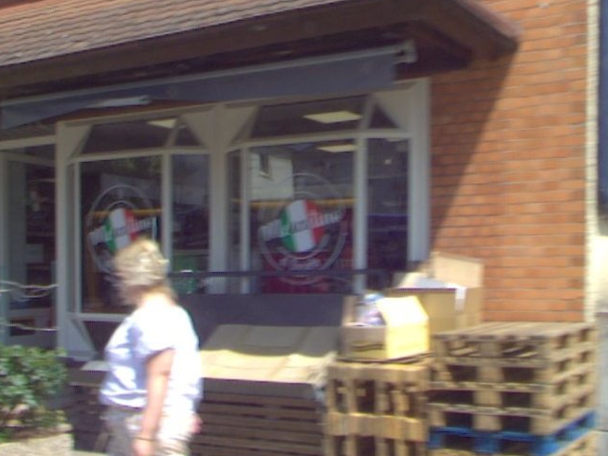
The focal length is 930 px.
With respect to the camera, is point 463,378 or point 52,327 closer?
point 463,378

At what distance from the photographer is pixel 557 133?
7.07 m

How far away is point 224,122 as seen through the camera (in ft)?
28.3

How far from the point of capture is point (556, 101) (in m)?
7.08

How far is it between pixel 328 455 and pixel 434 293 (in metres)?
1.43

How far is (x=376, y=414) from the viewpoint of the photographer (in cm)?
644

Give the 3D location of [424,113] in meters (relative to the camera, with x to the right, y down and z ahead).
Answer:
(0.97, -0.88, 7.61)

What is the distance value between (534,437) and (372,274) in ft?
6.94

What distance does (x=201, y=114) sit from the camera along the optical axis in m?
8.69

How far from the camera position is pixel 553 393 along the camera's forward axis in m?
5.68

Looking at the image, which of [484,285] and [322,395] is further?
[484,285]

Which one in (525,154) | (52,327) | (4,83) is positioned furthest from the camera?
(52,327)

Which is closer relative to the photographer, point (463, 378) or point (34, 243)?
point (463, 378)

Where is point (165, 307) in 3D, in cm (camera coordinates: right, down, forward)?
(-59, 33, 397)

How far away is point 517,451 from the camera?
6125 mm

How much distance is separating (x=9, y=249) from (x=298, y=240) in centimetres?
401

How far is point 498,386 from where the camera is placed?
5851 millimetres

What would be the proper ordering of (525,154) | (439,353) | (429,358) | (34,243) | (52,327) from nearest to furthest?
(439,353) < (429,358) < (525,154) < (52,327) < (34,243)

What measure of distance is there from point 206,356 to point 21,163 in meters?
7.24

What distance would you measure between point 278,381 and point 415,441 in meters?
1.05

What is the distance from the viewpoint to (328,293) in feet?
28.2

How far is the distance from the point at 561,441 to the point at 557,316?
1.15 meters

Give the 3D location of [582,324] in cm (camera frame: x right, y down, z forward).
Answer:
(204, 69, 685)
